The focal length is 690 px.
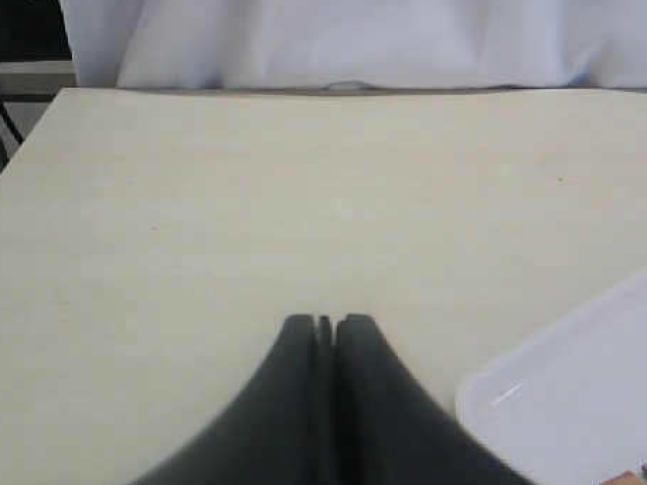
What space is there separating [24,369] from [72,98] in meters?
0.337

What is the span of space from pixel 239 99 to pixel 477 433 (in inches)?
15.79

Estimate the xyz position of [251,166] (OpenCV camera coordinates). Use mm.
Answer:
(-56, -59, 536)

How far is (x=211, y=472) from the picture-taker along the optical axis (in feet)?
0.227

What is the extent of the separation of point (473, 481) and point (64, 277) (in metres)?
0.392

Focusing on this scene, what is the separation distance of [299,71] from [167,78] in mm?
118

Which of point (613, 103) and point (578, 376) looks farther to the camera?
point (613, 103)

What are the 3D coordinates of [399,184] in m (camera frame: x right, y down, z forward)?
(0.057, -0.044, 0.518)

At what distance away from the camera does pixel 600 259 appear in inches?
17.45

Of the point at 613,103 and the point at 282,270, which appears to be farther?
the point at 613,103

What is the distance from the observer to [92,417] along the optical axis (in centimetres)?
33.7

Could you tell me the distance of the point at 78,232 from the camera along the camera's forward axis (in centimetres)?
46.0

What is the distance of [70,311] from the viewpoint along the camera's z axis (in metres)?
0.398

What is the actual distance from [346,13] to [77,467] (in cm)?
44.5

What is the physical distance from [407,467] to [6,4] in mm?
754

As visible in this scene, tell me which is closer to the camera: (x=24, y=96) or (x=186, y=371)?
(x=186, y=371)

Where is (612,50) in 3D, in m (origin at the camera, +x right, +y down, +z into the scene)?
(0.279, -0.186, 0.665)

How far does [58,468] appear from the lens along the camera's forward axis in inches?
12.38

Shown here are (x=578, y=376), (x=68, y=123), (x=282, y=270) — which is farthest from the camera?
(x=68, y=123)

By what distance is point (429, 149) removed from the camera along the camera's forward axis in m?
0.566

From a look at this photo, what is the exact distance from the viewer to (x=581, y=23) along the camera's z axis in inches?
25.70

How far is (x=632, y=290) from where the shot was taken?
1.342 feet

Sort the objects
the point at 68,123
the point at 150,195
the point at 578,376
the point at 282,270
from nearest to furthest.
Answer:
the point at 578,376 → the point at 282,270 → the point at 150,195 → the point at 68,123
